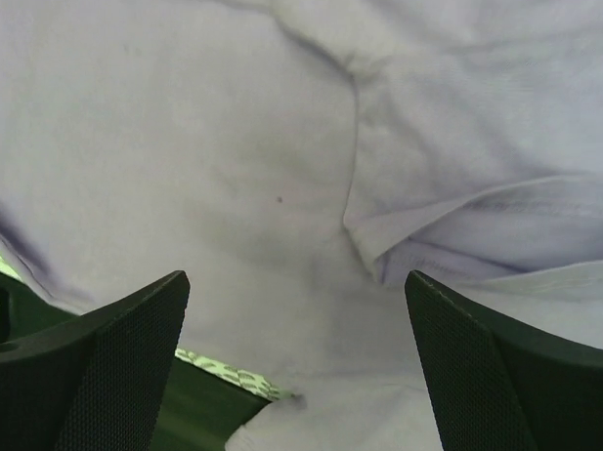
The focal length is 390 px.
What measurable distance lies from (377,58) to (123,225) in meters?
0.18

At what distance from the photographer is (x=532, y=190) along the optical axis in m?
0.17

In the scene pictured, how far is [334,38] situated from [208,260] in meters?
0.14

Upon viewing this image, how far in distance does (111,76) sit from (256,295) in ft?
0.50

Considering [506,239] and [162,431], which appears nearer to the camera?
[506,239]

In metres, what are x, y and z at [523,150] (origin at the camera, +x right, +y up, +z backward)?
(0.097, 0.033, -0.168)

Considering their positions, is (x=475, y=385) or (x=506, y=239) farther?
(x=506, y=239)

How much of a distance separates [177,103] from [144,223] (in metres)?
0.08

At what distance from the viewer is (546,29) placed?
0.16m

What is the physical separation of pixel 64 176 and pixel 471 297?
10.01 inches

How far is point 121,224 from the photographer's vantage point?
0.24 meters

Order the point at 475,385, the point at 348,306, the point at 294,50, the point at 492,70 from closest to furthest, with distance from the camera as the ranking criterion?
the point at 475,385
the point at 492,70
the point at 294,50
the point at 348,306

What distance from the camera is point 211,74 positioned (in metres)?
0.20

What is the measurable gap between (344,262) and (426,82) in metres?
0.10

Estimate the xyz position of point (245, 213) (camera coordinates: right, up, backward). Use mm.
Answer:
(-31, 7, -214)

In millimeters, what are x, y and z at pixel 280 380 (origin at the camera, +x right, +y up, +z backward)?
(-13, -94, -231)

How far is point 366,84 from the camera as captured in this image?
0.18m

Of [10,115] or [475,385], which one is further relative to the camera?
[10,115]

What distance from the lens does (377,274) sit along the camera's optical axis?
0.20 m

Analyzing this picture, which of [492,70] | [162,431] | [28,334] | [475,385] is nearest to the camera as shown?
[475,385]

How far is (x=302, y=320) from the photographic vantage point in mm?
218

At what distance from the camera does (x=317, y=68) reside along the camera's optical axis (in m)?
0.19

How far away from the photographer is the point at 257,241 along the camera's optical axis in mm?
216
